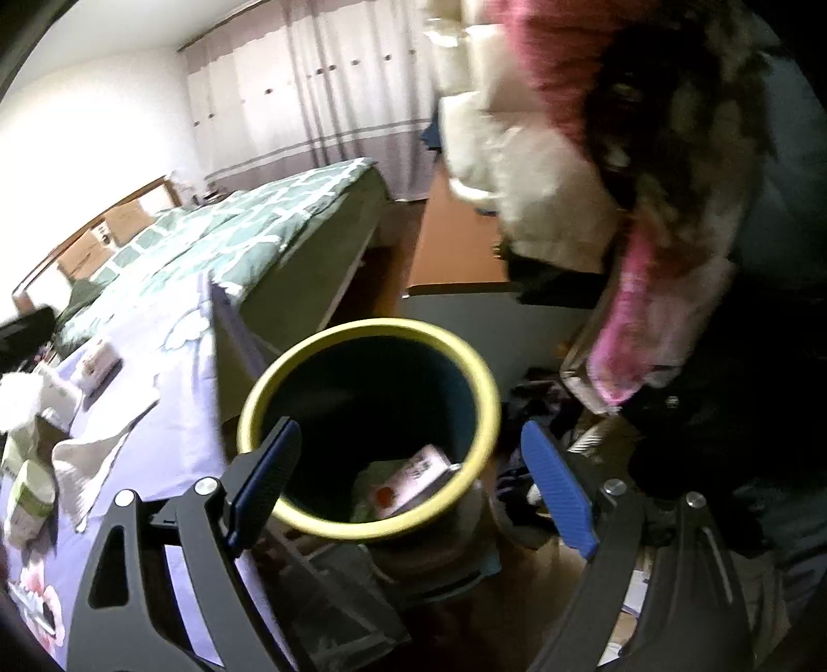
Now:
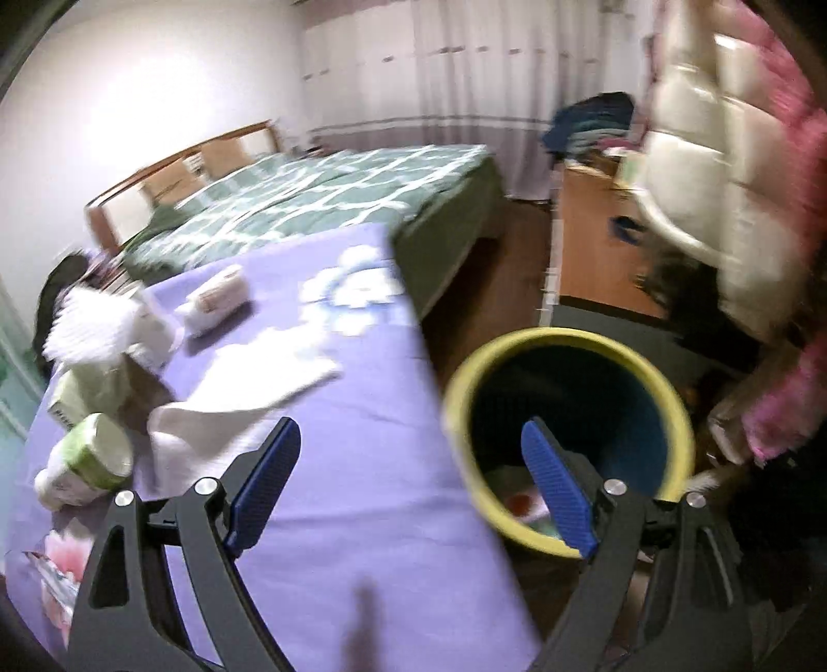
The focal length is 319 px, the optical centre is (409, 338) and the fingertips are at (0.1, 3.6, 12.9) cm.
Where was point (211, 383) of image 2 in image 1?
[90, 426]
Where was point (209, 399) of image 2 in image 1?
[88, 436]
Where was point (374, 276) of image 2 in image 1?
[194, 318]
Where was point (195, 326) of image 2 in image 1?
[84, 388]
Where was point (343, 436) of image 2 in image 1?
[151, 445]
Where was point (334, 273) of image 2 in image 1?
[171, 322]
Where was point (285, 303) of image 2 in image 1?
[139, 355]
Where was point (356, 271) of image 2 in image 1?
[183, 316]
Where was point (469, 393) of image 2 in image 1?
[259, 400]
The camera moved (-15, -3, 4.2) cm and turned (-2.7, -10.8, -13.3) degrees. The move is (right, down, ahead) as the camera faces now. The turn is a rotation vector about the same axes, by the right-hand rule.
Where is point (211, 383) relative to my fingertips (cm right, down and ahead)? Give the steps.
Match in image 1: (90, 426)
Lens distortion: noticeable, but triangulation still works here
Without the rotation = (90, 426) rotated by (2.7, 10.8, 13.3) degrees = (186, 341)
Disparity in y = 341 - 383 = -42 px
Pixels from centre = 341 - 338 = 3 px
Depth = (focal length * move down - pixels from centre * move ahead) / disparity = (319 * (-3) - 3 * 4.2) / (-42) = (-957 - 12.6) / (-42) = -969.6 / (-42) = 23.1 cm
Right of the camera ~ -16.8 cm
Down from the camera ~ 3.8 cm
From the fingertips = (right, down, depth) - fingertips = (-16.8, 3.8, 23.1) - (0.1, 3.6, 12.9) = (-16.9, 0.2, 10.2) cm
Is that point where the fingertips would close? no
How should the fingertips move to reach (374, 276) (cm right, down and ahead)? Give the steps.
Match in image 1: (194, 318)
Lens distortion: too large to triangulate
Estimated depth ~ 31.9 cm
Right of the camera ~ -3.5 cm
Down from the camera ~ -6.4 cm
From the fingertips = (right, down, depth) - fingertips = (-3.5, -6.4, 31.9) - (0.1, 3.6, 12.9) = (-3.6, -10.0, 19.0) cm
Is that point where the fingertips would close? no
